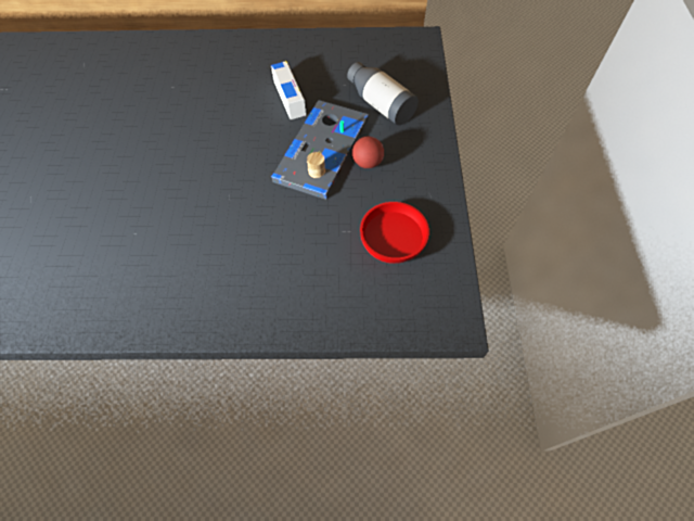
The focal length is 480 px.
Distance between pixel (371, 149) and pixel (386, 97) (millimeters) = 99
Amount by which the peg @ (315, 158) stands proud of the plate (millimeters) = 25
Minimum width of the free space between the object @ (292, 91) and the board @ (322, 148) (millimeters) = 10
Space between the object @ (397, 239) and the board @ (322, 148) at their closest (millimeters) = 64
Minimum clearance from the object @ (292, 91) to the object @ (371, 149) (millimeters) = 109
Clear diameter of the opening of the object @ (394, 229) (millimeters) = 80
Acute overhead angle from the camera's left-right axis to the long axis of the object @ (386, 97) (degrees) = 49
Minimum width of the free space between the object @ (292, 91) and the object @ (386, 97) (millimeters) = 79
